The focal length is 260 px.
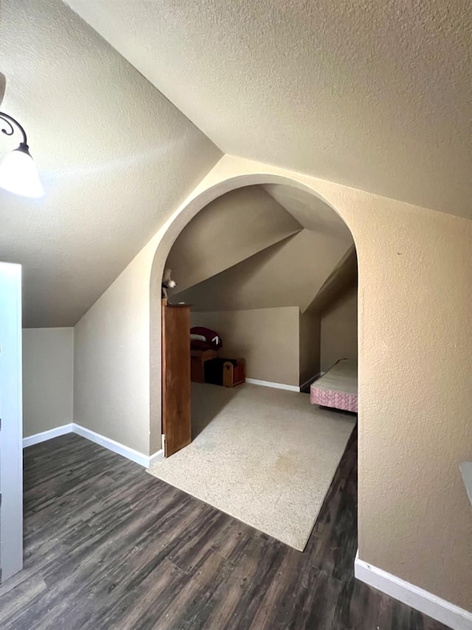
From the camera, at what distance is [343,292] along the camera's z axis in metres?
5.05

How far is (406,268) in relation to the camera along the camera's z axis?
118 centimetres

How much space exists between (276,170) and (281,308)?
325 centimetres

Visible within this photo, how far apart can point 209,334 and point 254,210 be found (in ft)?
9.58

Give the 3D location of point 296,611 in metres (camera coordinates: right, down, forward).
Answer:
(0.27, 1.35, 1.18)

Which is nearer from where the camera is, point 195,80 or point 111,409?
point 195,80

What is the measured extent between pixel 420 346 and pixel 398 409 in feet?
1.01

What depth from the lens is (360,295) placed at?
4.27ft

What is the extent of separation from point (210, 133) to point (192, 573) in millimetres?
2325

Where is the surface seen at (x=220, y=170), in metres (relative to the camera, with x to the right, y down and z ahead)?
(-0.11, -0.96, 1.74)

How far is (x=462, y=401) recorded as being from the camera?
1089 mm

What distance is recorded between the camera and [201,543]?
1521 millimetres

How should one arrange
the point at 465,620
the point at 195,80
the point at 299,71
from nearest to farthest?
the point at 299,71
the point at 195,80
the point at 465,620

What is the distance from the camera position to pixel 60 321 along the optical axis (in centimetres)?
269

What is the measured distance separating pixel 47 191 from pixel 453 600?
108 inches

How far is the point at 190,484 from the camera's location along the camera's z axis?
2.03 m

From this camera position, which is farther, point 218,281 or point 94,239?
point 218,281

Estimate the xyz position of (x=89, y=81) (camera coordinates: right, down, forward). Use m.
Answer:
(-0.59, -0.94, 1.05)

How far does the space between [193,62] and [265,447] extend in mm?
2803

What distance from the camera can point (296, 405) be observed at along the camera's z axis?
3.73 m

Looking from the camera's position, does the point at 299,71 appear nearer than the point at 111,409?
Yes

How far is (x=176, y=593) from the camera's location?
1.25 metres

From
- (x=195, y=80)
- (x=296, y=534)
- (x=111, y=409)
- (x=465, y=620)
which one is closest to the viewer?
(x=195, y=80)
